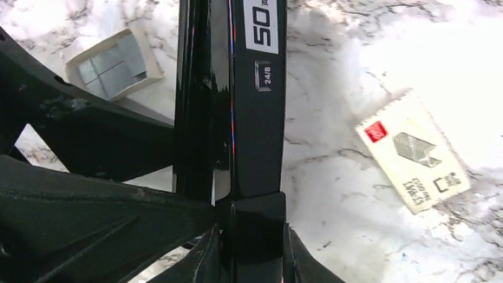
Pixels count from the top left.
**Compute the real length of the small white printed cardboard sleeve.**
53 mm

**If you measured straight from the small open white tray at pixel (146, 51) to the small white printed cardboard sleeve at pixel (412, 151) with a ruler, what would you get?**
156 mm

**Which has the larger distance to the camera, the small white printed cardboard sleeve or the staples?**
the staples

